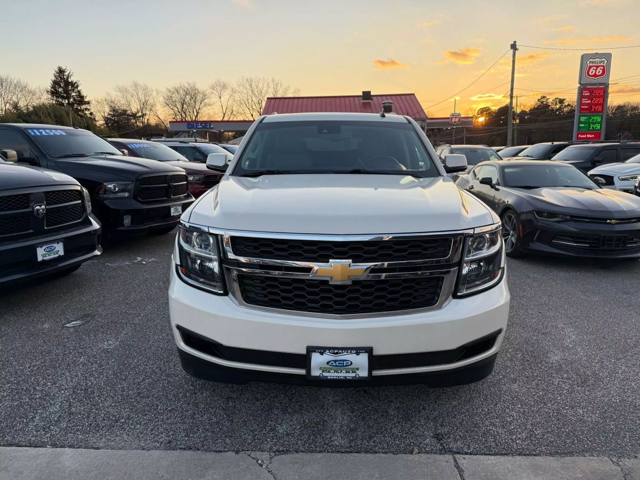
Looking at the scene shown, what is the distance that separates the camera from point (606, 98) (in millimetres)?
22844

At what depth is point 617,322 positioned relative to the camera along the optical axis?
3816 millimetres

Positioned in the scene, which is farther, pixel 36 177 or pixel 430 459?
pixel 36 177

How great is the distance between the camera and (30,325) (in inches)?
144

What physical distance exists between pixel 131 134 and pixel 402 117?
79238 millimetres

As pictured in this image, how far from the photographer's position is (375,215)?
211cm

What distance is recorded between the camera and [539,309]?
4.13m

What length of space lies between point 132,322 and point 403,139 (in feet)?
9.51

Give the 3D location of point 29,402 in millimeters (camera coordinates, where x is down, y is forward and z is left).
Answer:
(992, 2541, 1770)

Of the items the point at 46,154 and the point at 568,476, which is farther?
the point at 46,154

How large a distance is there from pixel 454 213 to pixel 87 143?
6.65 metres

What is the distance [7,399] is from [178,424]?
45.9 inches

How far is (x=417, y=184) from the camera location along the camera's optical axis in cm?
282

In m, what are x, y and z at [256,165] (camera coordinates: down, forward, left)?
(-0.62, 3.43, 0.52)

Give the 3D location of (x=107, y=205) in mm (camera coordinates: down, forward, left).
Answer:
(-473, 5770, 2939)

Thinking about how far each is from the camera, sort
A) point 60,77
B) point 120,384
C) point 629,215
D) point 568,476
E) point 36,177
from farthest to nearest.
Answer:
point 60,77 → point 629,215 → point 36,177 → point 120,384 → point 568,476

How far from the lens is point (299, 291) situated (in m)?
2.08

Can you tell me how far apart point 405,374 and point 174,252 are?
4.71ft

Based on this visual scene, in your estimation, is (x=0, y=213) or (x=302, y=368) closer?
(x=302, y=368)

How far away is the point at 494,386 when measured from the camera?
2.74 metres

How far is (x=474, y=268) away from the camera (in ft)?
7.11

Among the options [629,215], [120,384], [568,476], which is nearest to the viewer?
[568,476]

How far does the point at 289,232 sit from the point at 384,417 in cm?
126
